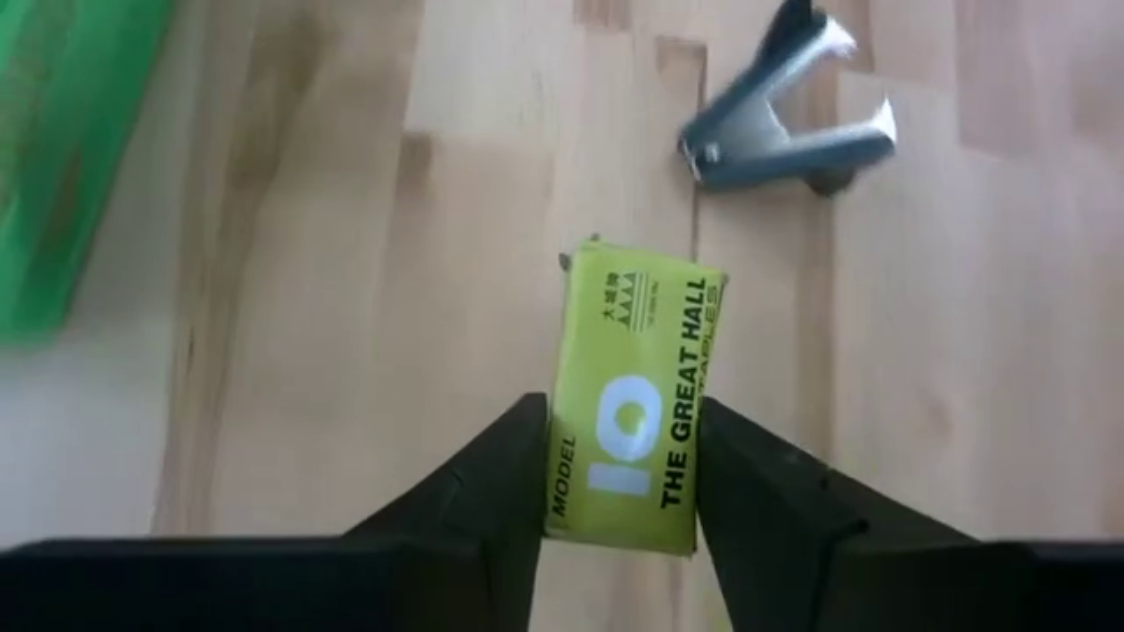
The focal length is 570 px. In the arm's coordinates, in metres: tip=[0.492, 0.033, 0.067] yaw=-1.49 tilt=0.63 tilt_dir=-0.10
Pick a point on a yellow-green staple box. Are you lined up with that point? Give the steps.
Yellow-green staple box: at (633, 395)
Where the gripper would land, going straight down: (619, 421)
Gap right in the picture ≈ -0.002 m
Gap up in the picture ≈ 0.002 m
Picture right, in the arm's axes = (cos(yaw), sin(yaw)) = (cos(-1.49), sin(-1.49)) = (0.081, -0.997)
Picture up, in the arm's axes = (-sin(yaw), cos(yaw)) = (0.997, 0.081)
Move = gap right · picture right + gap up · picture up = -0.002 · (0.081, -0.997) + 0.002 · (0.997, 0.081) = (0.002, 0.002) m
Goal = tip + move = (0.492, 0.033) + (0.002, 0.002) = (0.494, 0.035) m
Length of the move = √(0.002² + 0.002²) = 0.003 m
Lined up (within 0.02 m)? 0.003 < 0.02, so yes
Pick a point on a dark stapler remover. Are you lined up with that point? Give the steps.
Dark stapler remover: at (747, 137)
Where the gripper would land, going straight down: (619, 421)
Gap right in the picture ≈ 0.048 m
Gap up in the picture ≈ 0.088 m
Picture right, in the arm's axes = (cos(yaw), sin(yaw)) = (cos(-1.49), sin(-1.49)) = (0.081, -0.997)
Picture up, in the arm's axes = (-sin(yaw), cos(yaw)) = (0.997, 0.081)
Move = gap right · picture right + gap up · picture up = 0.048 · (0.081, -0.997) + 0.088 · (0.997, 0.081) = (0.092, -0.041) m
Goal = tip + move = (0.492, 0.033) + (0.092, -0.041) = (0.584, -0.008) m
Length of the move = √(0.092² + (-0.041)²) = 0.101 m
Lined up (within 0.02 m)? 0.101 ≥ 0.02, so no
